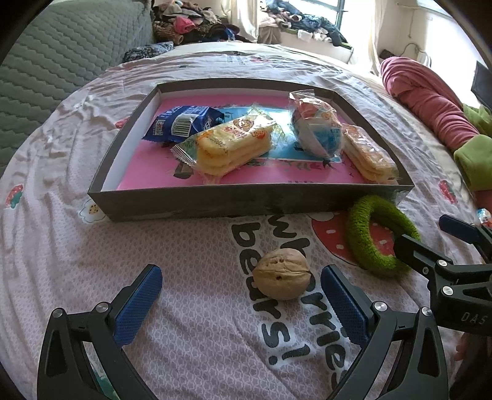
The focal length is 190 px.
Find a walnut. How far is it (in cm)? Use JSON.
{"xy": [281, 273], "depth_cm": 10.2}
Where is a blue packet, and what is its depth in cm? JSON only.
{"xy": [181, 122], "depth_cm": 16.9}
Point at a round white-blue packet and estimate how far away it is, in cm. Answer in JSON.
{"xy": [317, 130], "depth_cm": 15.9}
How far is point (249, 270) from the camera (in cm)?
12.2
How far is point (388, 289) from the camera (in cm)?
10.5
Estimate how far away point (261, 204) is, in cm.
13.7
